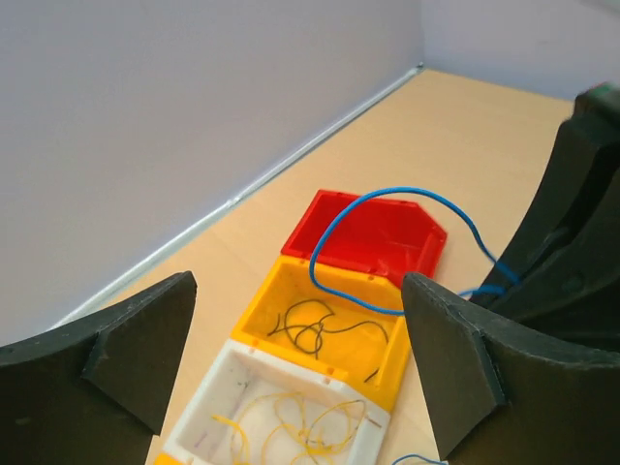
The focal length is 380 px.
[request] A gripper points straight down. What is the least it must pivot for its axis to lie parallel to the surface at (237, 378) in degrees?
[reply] 0
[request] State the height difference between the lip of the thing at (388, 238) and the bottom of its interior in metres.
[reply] 0.077
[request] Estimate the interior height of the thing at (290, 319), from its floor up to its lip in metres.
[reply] 0.074
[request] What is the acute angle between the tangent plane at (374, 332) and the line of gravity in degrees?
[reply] 86
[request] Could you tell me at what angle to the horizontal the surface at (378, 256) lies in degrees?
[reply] 1
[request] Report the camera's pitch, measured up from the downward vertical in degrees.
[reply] 45
